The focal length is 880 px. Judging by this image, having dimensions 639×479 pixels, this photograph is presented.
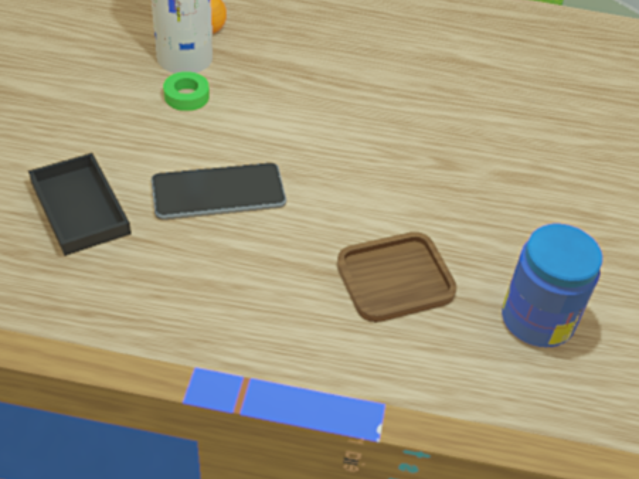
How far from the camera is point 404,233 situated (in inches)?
40.18

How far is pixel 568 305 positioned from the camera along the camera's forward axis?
2.878 ft

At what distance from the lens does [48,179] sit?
41.64 inches

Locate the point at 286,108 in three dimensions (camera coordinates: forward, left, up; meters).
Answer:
(1.175, 0.043, 0.174)

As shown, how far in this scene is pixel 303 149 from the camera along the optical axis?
1124mm

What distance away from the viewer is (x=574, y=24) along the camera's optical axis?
135.0 cm

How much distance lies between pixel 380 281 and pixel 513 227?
191 mm

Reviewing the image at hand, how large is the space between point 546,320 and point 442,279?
0.136 metres

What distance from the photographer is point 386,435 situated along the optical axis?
0.405 meters

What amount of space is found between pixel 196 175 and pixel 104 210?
0.382 feet

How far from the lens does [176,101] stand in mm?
1148

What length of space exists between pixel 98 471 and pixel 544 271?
51.6 cm

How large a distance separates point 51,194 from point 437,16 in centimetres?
64.4

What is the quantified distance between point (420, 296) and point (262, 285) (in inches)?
6.84

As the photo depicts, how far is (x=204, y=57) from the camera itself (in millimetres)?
1205

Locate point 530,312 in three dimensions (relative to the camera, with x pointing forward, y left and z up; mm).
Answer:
(901, -217, -75)

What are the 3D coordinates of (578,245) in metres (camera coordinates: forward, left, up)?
(0.881, -0.262, -0.006)

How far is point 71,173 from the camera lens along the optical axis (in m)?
1.066
